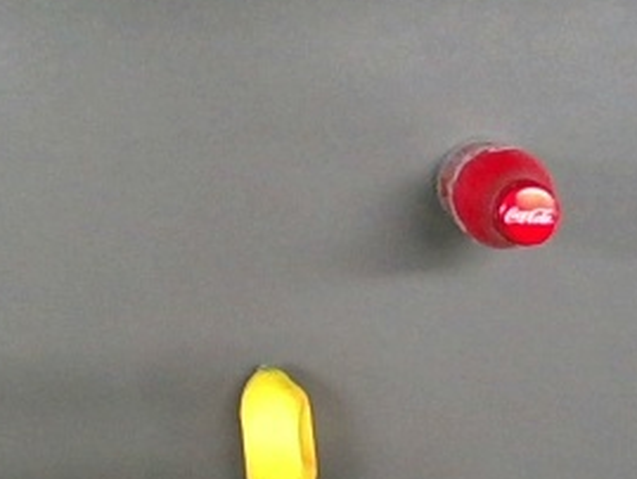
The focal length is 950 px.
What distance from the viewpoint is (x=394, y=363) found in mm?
593

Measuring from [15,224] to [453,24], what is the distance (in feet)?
0.946

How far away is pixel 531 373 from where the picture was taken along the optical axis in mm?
593

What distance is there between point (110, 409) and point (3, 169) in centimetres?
16.1

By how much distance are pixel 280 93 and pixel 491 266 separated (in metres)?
0.169

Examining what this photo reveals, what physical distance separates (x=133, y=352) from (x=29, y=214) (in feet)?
0.342

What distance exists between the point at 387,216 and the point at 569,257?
0.117 metres

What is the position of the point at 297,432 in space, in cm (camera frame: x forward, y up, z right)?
(54.9, -11.4, -1.2)

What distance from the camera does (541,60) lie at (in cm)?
56.3

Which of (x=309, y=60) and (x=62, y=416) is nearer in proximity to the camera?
(x=309, y=60)

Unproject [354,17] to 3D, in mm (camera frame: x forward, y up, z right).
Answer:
(559, 129, 21)

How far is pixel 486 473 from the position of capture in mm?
605

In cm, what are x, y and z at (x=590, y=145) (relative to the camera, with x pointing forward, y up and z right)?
(57.0, 5.7, 16.6)

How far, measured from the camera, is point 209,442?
1.976 feet

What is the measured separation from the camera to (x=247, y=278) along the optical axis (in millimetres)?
584

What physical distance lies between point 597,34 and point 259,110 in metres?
0.206

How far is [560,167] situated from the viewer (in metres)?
0.579

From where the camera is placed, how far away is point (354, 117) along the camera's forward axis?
56.7cm

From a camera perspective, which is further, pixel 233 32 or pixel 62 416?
pixel 62 416

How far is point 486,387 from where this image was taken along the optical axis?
0.595 m
